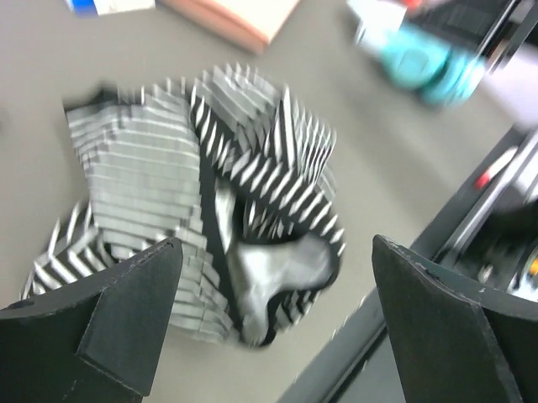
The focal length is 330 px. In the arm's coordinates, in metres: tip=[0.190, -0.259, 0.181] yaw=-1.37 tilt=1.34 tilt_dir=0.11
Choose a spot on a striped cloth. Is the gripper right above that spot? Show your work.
Striped cloth: pixel (213, 164)
Where the gripper would land: (235, 282)
Gap right in the picture ≈ -0.022 m
Gap up in the picture ≈ 0.086 m
Picture right, in the arm's axes = (cos(yaw), sin(yaw)) = (cos(-1.37), sin(-1.37)) = (0.199, -0.980)
Picture up, in the arm's axes = (-sin(yaw), cos(yaw)) = (0.980, 0.199)
Move = gap right · picture right + gap up · picture up = -0.022 · (0.199, -0.980) + 0.086 · (0.980, 0.199) = (0.080, 0.039) m
Target = tip + move = (0.190, -0.259) + (0.080, 0.039) = (0.270, -0.220) m
Distance to move = √(0.080² + 0.039²) = 0.089 m
Lined up (within 0.02 m)? 0.089 ≥ 0.02, so no
